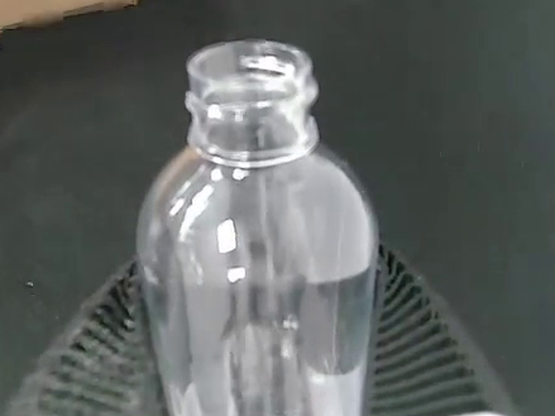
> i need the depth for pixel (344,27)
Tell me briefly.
Looks like 253 mm.
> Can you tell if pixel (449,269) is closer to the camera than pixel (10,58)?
Nope.
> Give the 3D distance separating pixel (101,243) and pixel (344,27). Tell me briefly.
My estimate is 140 mm.
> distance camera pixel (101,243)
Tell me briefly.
It's 236 mm away.
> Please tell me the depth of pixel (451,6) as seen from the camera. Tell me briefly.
Approximately 264 mm.
